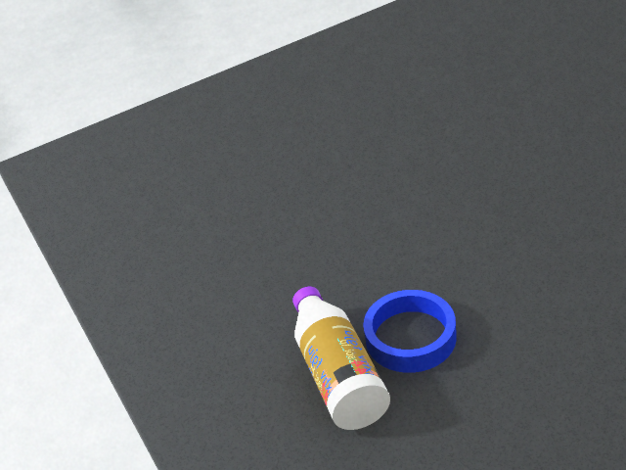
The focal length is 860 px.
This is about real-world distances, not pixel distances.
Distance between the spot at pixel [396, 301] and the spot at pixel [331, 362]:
133 mm
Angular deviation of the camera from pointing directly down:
50 deg
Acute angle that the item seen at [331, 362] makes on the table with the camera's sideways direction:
71 deg
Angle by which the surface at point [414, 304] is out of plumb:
0 deg
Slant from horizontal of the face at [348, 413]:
90 deg
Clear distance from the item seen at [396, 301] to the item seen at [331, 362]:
10 mm
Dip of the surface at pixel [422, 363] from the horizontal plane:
90 deg
